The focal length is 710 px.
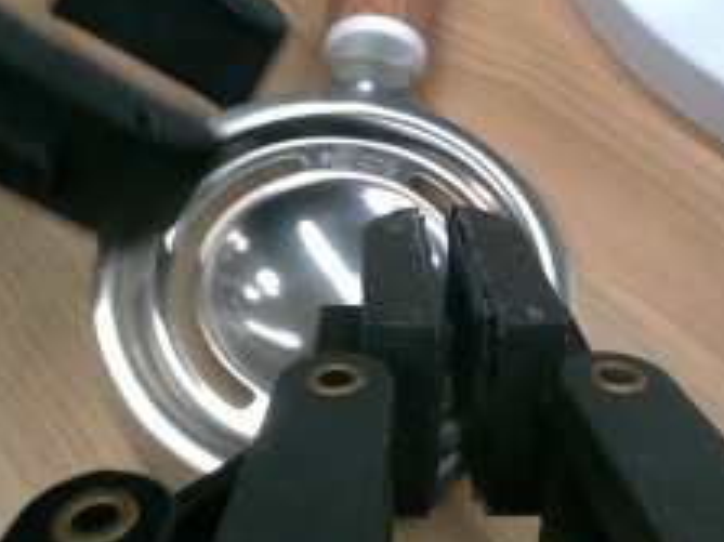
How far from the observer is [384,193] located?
0.355 feet

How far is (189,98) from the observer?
151mm

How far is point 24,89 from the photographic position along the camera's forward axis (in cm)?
9.0

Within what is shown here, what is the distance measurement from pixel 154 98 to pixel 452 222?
0.141 feet

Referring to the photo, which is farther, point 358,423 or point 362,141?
point 362,141

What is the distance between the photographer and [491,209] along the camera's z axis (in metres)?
0.10

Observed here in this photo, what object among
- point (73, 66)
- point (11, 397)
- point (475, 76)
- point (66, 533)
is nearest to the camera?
point (66, 533)

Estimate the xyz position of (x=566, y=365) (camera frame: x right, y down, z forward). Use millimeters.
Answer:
(21, 10, 72)

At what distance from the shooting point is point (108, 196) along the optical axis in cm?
9.6

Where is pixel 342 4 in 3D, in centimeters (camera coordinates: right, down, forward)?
(-0.4, -5.0, 13.1)

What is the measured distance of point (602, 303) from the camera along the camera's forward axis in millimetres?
115

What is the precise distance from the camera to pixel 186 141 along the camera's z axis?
0.277ft

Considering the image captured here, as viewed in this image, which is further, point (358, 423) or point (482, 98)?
point (482, 98)

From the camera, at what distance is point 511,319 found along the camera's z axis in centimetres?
7.4

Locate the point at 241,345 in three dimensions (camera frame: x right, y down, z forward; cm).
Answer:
(-1.6, 1.0, 9.9)

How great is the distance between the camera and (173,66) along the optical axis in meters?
0.13

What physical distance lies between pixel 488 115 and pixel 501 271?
0.06 m

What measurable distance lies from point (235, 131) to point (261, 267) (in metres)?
0.02

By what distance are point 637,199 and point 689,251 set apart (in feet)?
0.04

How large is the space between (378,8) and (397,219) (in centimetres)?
5.0

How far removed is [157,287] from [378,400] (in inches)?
1.73

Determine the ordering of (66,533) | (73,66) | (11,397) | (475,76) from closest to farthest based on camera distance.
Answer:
(66,533) → (73,66) → (11,397) → (475,76)

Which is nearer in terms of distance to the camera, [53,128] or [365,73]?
[53,128]
